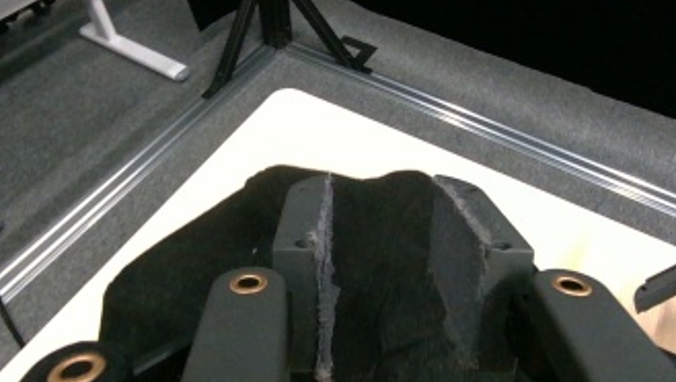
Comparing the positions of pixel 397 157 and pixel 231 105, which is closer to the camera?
pixel 397 157

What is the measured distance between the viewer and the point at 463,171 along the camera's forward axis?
1.604ft

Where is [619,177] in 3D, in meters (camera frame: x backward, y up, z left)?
(-1.324, 0.041, -0.849)

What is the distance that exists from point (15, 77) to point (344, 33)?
1180 mm

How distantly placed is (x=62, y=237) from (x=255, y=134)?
951 mm

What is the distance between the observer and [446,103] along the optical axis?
1.503 metres

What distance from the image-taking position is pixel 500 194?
0.472 metres

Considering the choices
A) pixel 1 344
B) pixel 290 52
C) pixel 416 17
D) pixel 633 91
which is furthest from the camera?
pixel 290 52

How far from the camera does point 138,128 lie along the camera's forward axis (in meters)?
1.422

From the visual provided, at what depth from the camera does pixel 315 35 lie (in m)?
1.711

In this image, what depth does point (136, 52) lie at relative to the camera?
5.262 feet

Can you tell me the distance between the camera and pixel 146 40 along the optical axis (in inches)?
67.42

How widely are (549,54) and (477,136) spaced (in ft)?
1.030

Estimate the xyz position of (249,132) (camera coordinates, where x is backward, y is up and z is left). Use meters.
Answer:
(-0.513, 0.068, 0.101)

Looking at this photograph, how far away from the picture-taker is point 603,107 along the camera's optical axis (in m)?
1.489

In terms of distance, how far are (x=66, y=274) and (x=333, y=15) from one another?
51.03 inches

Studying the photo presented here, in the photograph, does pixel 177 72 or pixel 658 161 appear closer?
pixel 658 161
